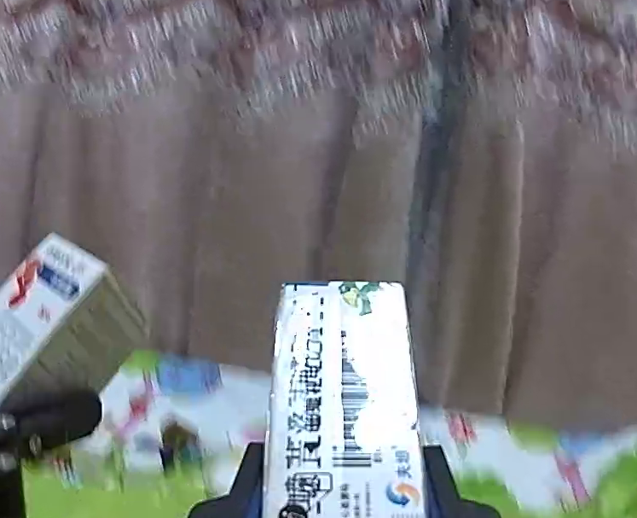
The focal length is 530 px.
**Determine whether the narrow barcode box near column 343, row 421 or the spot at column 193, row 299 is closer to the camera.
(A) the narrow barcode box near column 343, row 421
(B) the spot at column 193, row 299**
(A) the narrow barcode box near column 343, row 421

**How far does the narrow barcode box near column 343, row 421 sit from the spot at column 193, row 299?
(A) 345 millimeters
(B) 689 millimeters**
(B) 689 millimeters

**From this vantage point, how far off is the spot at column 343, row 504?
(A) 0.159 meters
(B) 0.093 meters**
(B) 0.093 meters

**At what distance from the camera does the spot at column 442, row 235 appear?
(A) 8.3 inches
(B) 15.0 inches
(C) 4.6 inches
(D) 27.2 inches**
(D) 27.2 inches

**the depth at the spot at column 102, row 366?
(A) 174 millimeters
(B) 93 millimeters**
(A) 174 millimeters

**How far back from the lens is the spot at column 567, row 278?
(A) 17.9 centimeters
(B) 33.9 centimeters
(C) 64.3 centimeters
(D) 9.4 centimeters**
(C) 64.3 centimeters

